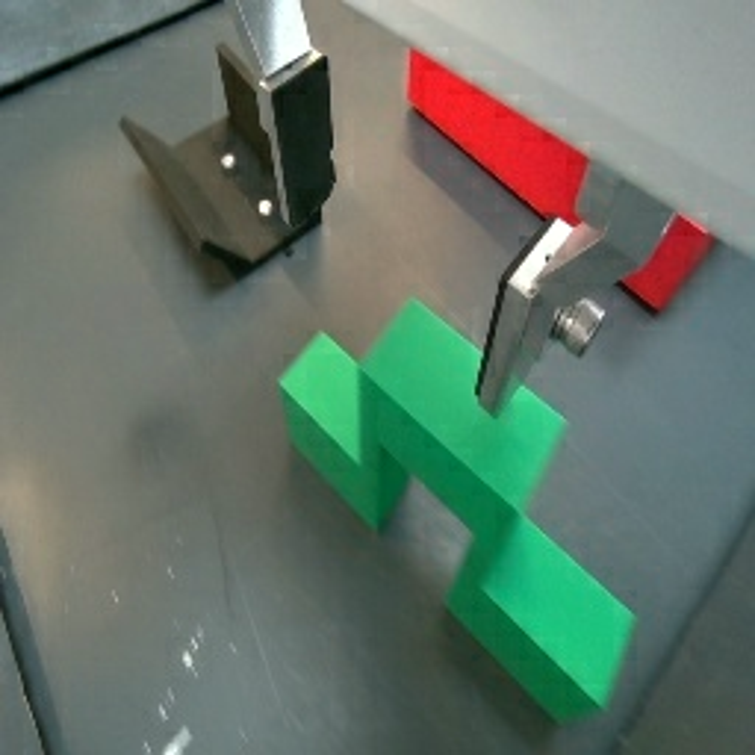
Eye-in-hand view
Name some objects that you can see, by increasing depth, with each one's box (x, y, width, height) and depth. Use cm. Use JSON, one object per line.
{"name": "green block", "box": [280, 301, 354, 419], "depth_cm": 15.2}
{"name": "red block", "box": [407, 50, 307, 260], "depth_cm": 31.3}
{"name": "black metal bracket", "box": [121, 44, 215, 227], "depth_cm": 33.6}

